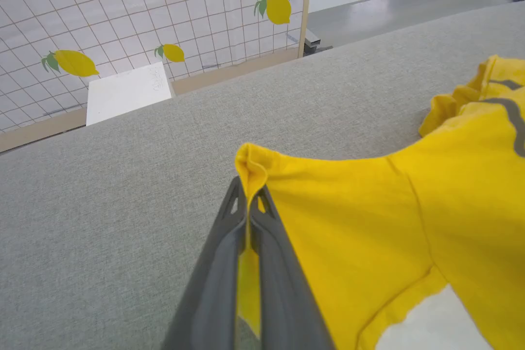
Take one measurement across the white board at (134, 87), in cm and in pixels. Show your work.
Actual span ≈ 22.0 cm
Edge pixels: (87, 104), (167, 77)
Apparent span = √((167 − 87)² + (104 − 77)²) = 84 px
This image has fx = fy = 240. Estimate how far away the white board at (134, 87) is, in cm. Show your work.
Distance = focal length × actual span / apparent span = 240 × 22.0 / 84 = 62.9 cm
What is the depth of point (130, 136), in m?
0.23
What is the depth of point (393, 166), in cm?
16.9
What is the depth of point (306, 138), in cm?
19.8
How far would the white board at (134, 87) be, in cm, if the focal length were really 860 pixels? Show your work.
Distance = focal length × actual span / apparent span = 860 × 22.0 / 84 = 225.2 cm
